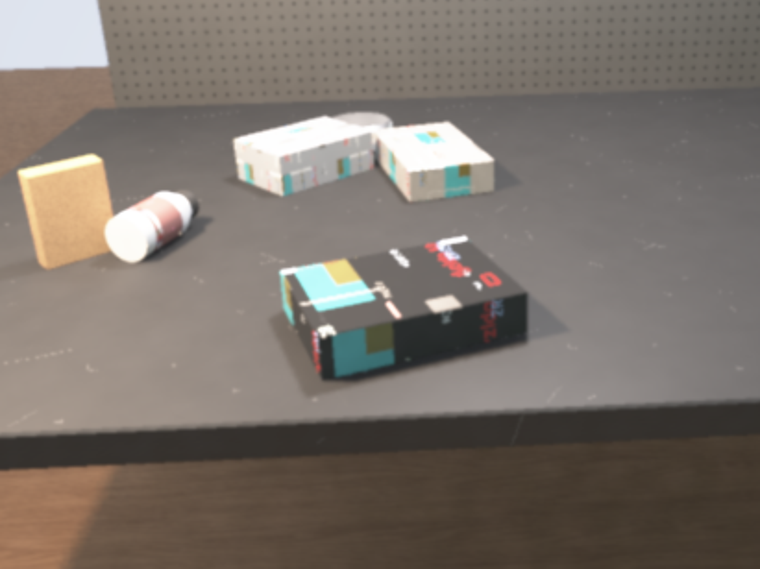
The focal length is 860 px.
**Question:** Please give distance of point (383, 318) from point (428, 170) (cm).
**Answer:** 33.6

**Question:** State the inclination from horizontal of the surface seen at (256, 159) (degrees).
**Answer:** 89

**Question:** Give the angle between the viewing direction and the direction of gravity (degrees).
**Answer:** 64

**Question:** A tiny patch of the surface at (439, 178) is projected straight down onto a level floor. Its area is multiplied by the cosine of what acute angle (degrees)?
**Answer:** 90

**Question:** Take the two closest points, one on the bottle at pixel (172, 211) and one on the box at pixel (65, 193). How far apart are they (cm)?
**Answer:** 0.6

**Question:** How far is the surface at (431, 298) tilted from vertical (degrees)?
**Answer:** 90

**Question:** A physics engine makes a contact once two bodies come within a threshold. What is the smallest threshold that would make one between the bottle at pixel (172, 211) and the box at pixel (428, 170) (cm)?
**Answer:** 21.7

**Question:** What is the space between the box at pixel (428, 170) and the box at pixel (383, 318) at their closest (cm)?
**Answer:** 19.0

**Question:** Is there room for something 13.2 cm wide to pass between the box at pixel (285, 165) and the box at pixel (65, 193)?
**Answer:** yes

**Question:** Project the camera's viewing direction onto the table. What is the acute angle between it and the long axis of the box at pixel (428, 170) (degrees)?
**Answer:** 12

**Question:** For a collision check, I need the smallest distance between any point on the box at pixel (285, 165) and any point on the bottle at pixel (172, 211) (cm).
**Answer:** 10.6

